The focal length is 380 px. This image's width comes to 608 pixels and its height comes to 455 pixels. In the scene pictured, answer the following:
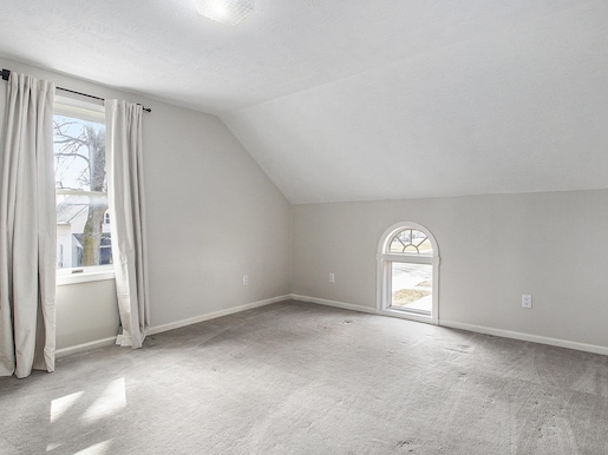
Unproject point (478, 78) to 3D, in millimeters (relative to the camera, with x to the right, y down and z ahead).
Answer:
(1280, -1099, 2830)

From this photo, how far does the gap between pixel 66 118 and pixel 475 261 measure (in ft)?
13.5

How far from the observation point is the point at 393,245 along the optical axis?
4.67 m

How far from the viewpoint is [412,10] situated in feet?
7.11

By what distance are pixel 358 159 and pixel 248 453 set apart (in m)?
3.07

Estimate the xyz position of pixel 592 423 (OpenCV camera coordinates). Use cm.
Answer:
(161, 110, 223)

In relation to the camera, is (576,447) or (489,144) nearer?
(576,447)

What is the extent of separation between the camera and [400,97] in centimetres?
322

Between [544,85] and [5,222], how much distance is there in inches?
156

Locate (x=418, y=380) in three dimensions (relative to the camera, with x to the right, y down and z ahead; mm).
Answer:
(813, 1089, 2782)

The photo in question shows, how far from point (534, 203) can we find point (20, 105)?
4.43 metres

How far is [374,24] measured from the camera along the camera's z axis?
2.32m

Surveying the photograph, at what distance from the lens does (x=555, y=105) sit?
2839 millimetres

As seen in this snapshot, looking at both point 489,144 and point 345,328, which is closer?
point 489,144

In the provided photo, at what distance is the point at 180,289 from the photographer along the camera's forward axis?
404 centimetres

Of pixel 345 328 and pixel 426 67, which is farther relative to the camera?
pixel 345 328

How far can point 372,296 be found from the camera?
4.73 m

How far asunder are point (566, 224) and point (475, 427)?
2237 millimetres

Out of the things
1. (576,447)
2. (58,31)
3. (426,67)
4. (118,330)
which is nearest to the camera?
(576,447)

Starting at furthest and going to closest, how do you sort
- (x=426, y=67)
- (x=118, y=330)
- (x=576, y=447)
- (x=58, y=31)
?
(x=118, y=330), (x=426, y=67), (x=58, y=31), (x=576, y=447)

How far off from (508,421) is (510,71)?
2.26m

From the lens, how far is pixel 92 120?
3.45 m

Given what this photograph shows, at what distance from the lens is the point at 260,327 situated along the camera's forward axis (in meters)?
4.07
